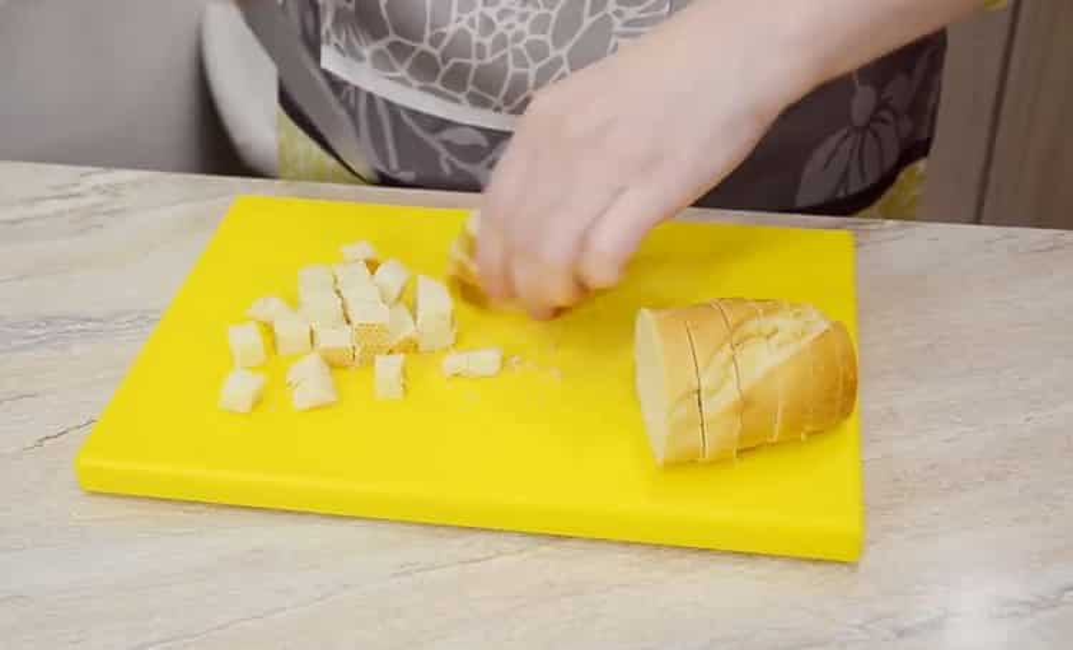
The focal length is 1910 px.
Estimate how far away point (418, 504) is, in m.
0.981
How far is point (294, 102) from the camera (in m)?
1.328
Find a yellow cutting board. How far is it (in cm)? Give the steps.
Pixel: (482, 425)
Opposite edges: (122, 385), (854, 420)
Size in pixels = sqrt((854 - 122)^2 + (420 - 385)^2) = 733 px
True size: about 39.3 cm
Depth = focal length * true size / size in pixels = 1910 * 39.3 / 733 = 102.4 cm
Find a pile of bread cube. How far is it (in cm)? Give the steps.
Pixel: (348, 331)
Opposite edges: (231, 351), (454, 314)
Size in pixels = sqrt((454 - 231)^2 + (351 - 314)^2) = 226 px
True size: about 12.7 cm
Depth = focal length * true size / size in pixels = 1910 * 12.7 / 226 = 107.3 cm
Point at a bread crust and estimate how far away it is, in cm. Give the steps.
Pixel: (748, 372)
Opposite edges: (640, 378), (854, 370)
Size in pixels = sqrt((854 - 640)^2 + (378 - 370)^2) = 214 px
True size: about 11.2 cm
Depth = focal length * true size / size in pixels = 1910 * 11.2 / 214 = 100.0 cm
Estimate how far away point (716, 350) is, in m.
0.995
